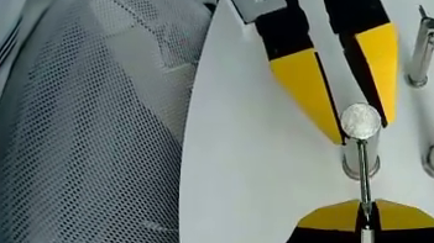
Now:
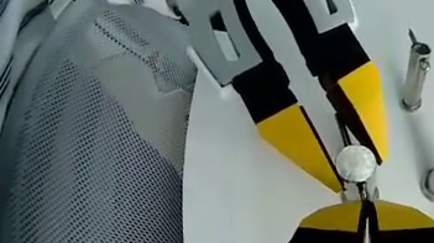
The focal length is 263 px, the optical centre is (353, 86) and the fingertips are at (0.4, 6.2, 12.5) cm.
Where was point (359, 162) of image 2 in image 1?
[364, 120]
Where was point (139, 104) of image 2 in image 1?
[143, 72]
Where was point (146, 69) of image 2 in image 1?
[153, 39]
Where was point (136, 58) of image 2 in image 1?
[144, 28]
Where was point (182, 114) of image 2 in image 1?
[185, 86]
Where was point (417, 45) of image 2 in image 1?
[426, 19]
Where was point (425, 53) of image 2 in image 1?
out of view
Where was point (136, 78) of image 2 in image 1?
[143, 48]
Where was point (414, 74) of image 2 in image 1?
[422, 48]
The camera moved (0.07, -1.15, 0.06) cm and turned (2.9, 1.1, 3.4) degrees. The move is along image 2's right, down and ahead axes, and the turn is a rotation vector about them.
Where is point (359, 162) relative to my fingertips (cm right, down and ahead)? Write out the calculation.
Same point in image 1: (364, 120)
Lens distortion: too large to triangulate
Depth by eye: about 11.7 cm
Right of the camera = (x - centre x) * depth / focal length = (359 - 353) * 11.7 / 263 = 0.3 cm
Down from the camera = (y - centre y) * depth / focal length = (162 - 86) * 11.7 / 263 = 3.4 cm
Offset = (right, down, depth) - fingertips = (0.3, 3.4, 11.7) - (0.4, 6.2, 12.5) = (-0.1, -2.8, -0.8) cm
Between the fingers? no
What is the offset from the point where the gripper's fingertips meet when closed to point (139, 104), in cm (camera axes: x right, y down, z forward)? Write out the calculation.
Same point in image 1: (143, 72)
Lens distortion: too large to triangulate
Depth by eye: about 19.7 cm
Right of the camera: about -21.5 cm
Down from the camera: about 1.8 cm
Offset = (right, down, depth) - fingertips = (-21.5, 1.8, 19.7) - (0.4, 6.2, 12.5) = (-21.9, -4.4, 7.2) cm
Between the fingers? no
